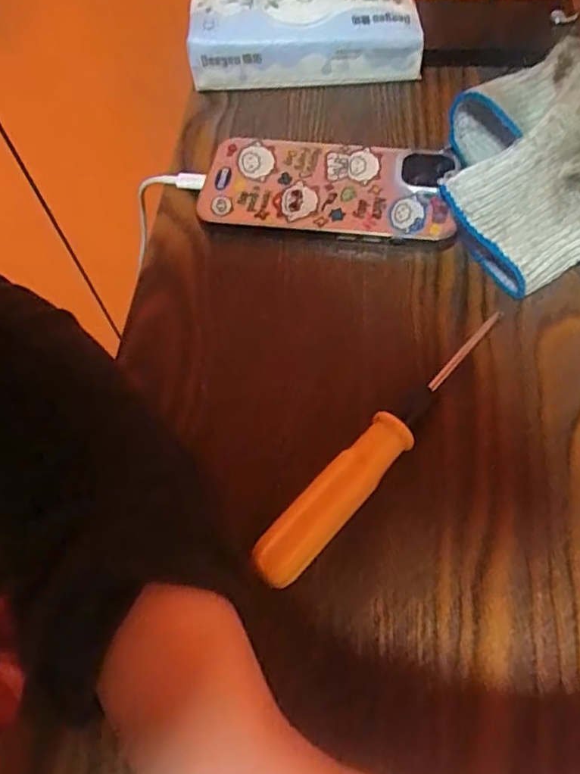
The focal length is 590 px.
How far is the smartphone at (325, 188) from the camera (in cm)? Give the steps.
Opposite edges: (196, 204), (455, 223)
Real size across the line of sight ≈ 14.6 cm
Size in pixels = sqrt((455 - 196)^2 + (223 - 204)^2) = 260 px
Distance = focal length * real size / size in pixels = 590 * 14.6 / 260 = 33.1 cm
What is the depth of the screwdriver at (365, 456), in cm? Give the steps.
Opposite edges: (499, 311), (263, 576)
Real size across the line of sight ≈ 15.1 cm
Size in pixels = sqrt((499 - 263)^2 + (576 - 311)^2) = 355 px
Distance = focal length * real size / size in pixels = 590 * 15.1 / 355 = 25.1 cm
